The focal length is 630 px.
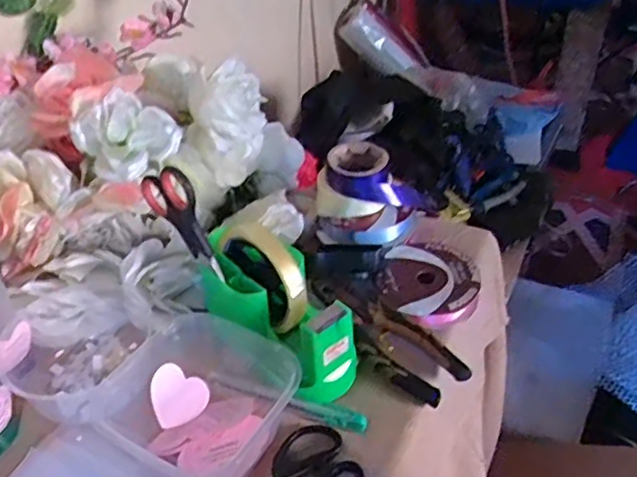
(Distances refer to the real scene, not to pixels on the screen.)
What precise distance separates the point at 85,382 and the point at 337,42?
1.14m

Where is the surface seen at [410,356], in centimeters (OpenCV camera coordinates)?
(7.7, 9.9, 52.4)

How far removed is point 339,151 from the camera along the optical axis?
2.071ft

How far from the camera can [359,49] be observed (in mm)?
1475

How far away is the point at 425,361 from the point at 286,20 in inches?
35.36

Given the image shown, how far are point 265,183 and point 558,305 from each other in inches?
29.82

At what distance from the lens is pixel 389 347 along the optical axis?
1.745 ft

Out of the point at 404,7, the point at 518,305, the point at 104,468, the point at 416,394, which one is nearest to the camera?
the point at 104,468

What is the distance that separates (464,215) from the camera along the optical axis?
3.212 ft

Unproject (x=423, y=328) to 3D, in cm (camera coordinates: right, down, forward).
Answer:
(9.0, 7.7, 53.2)

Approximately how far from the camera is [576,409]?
1.11 meters

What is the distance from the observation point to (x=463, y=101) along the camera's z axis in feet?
4.11

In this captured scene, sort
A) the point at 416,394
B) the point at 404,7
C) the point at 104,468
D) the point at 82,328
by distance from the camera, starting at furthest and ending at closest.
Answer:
the point at 404,7 → the point at 82,328 → the point at 416,394 → the point at 104,468

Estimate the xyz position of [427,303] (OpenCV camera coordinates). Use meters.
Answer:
(0.093, 0.056, 0.533)

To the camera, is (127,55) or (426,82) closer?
(127,55)

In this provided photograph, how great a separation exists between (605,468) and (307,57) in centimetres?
94.1

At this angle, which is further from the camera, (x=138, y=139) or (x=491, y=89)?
(x=491, y=89)

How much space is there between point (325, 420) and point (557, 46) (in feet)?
5.04

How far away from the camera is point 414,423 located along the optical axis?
1.543ft

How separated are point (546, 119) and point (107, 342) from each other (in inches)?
40.81

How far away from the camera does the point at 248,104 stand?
584mm

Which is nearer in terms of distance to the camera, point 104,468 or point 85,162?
point 104,468

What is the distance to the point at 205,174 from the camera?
606 millimetres
